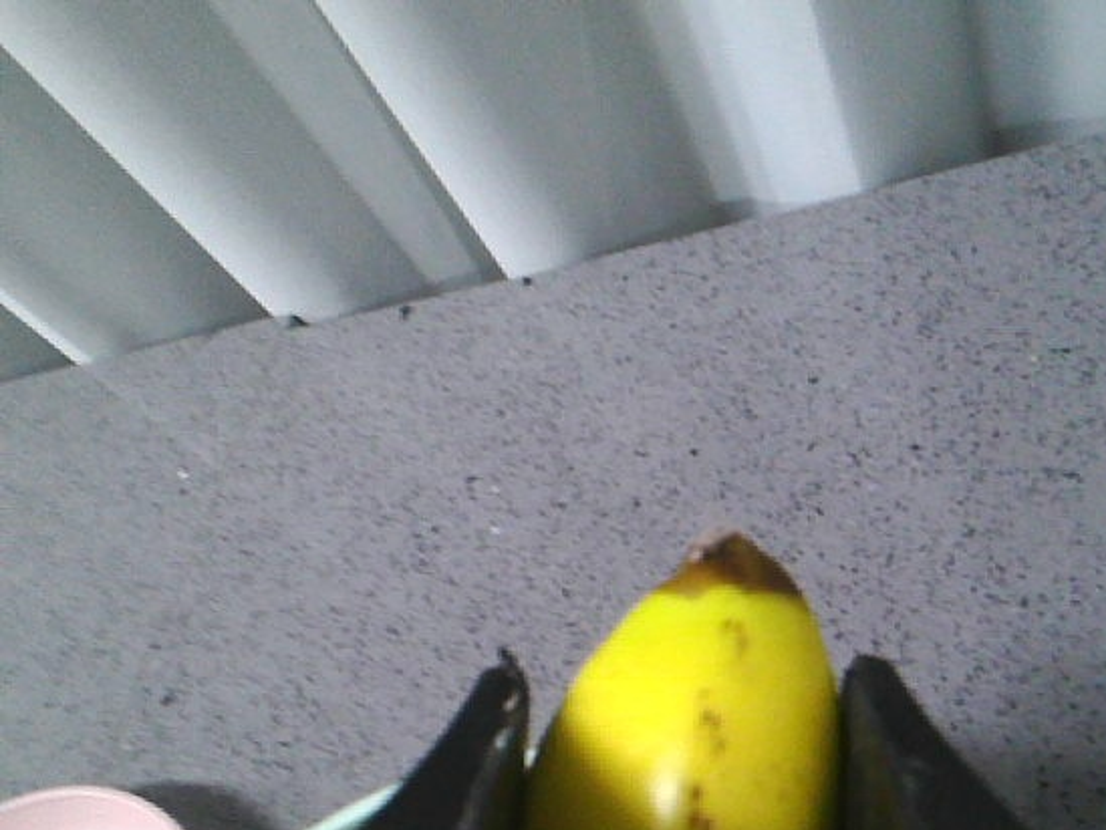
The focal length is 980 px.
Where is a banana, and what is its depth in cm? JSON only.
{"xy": [681, 786], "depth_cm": 8.3}
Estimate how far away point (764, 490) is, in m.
0.324
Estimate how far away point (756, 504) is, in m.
0.322
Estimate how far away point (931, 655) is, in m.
0.272
